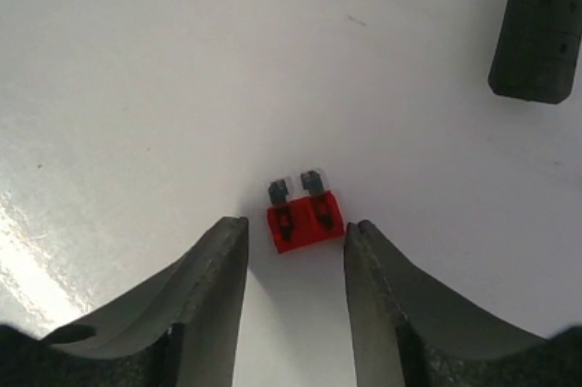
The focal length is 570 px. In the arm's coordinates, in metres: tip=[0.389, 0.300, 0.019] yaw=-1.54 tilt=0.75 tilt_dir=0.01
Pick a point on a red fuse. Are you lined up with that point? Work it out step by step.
Red fuse: pixel (309, 220)
Spot straight below the gripper: (284, 231)
Offset right in the image ~ 0.007 m
Offset up in the image ~ 0.003 m
Image right, in the arm's axes = (cos(yaw), sin(yaw)) = (cos(-1.54), sin(-1.54)) = (0.031, -1.000)
Image up, in the arm's axes = (-sin(yaw), cos(yaw)) = (1.000, 0.031)
Move = offset right * image right + offset up * image up = 0.007 * (0.031, -1.000) + 0.003 * (1.000, 0.031) = (0.003, -0.007) m
New position = tip + move = (0.389, 0.300) + (0.003, -0.007) = (0.392, 0.293) m
Length of the move = sqrt(0.003**2 + (-0.007)**2) = 0.008 m
Lined up (within 0.02 m)? 0.008 < 0.02, so yes
